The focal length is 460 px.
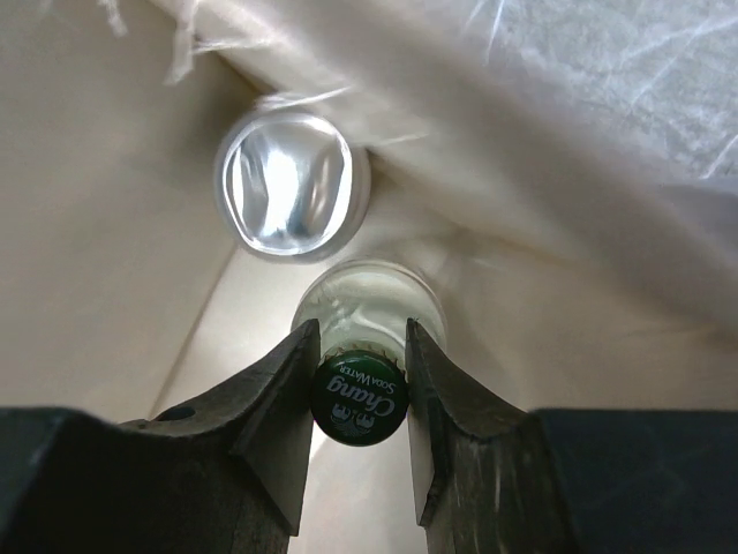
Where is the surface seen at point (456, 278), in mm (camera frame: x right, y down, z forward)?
(53, 2, 307)

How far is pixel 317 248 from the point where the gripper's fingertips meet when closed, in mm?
34

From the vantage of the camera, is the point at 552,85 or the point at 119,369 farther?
the point at 552,85

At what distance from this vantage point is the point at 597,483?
31mm

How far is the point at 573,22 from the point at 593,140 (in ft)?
0.26

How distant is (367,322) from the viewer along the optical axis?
0.478ft

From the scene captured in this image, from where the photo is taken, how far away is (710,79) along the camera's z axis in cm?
31.7

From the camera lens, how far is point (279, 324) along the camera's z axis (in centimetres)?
30.4

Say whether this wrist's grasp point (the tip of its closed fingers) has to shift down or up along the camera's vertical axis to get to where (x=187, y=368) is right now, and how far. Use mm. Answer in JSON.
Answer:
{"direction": "down", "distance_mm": 44}

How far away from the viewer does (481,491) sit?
0.03 m

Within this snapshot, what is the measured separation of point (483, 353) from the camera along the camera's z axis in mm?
304

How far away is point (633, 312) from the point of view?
0.31 metres

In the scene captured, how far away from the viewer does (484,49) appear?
0.30m

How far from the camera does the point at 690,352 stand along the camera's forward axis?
0.995ft

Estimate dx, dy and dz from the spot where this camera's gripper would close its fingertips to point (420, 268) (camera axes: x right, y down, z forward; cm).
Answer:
(3.3, -2.3, 15.2)

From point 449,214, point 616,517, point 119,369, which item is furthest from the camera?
point 449,214

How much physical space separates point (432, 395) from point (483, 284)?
237 mm

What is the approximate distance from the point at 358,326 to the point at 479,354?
7.09 inches

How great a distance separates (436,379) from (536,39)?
292mm

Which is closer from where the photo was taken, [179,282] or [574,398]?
[179,282]

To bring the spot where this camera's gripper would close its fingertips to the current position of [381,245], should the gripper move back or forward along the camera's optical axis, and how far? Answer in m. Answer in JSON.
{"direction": "forward", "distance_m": 0.150}

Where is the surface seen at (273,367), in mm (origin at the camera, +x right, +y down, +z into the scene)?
(-23, 21, 102)

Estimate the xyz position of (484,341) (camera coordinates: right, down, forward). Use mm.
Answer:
(72, 44, 305)

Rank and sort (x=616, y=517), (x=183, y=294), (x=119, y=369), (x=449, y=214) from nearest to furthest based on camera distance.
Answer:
(x=616, y=517) → (x=119, y=369) → (x=183, y=294) → (x=449, y=214)

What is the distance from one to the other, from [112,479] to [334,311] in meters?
0.12

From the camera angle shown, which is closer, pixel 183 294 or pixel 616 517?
pixel 616 517

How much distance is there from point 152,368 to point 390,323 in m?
0.20
